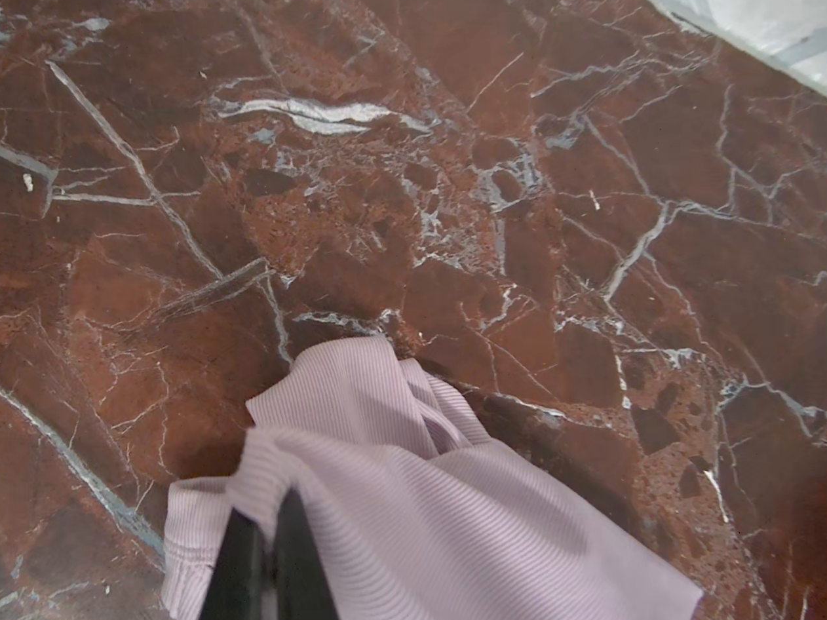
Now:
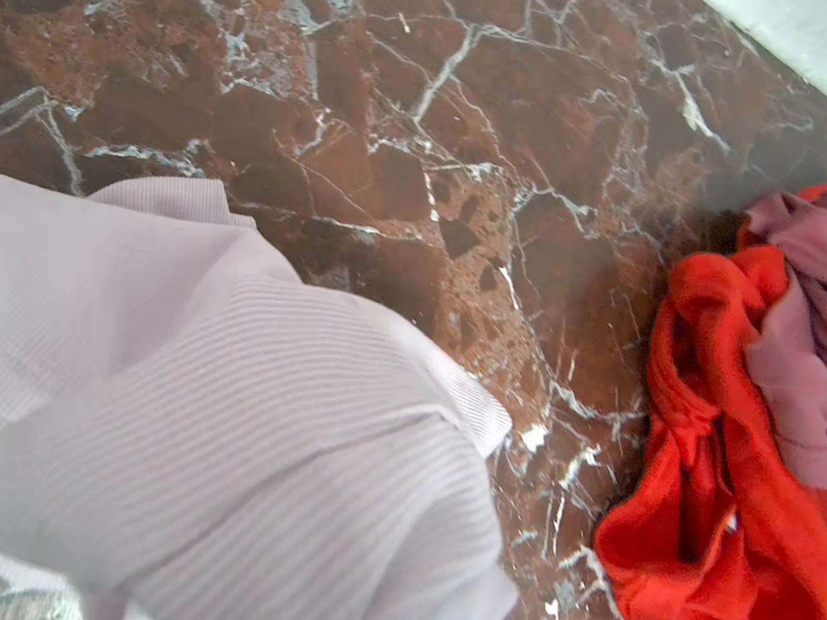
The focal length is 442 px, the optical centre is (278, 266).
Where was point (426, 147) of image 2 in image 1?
[618, 327]
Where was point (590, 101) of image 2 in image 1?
[813, 284]
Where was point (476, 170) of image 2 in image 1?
[674, 356]
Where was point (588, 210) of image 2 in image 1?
[816, 411]
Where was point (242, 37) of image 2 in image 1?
[435, 214]
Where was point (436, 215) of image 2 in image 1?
[629, 403]
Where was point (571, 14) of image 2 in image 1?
[784, 189]
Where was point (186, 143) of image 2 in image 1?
[379, 313]
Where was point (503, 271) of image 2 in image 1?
[709, 474]
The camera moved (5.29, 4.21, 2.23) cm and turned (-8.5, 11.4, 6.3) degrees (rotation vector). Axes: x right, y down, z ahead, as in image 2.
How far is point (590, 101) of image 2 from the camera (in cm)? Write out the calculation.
Same point in image 1: (813, 284)
Lens distortion: small, but non-square pixels can throw off triangulation
Depth by eye ≈ 32.4 cm
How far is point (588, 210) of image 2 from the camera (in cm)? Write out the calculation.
Same point in image 1: (816, 411)
Lens distortion: small, but non-square pixels can throw off triangulation
Depth by eye ≈ 31.5 cm
